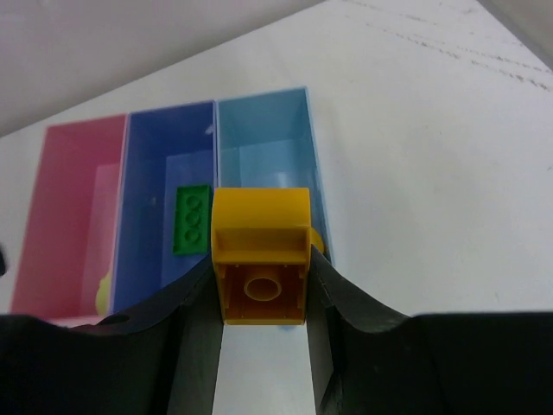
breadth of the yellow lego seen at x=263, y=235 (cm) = 3.2
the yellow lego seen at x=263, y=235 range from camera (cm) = 11.0
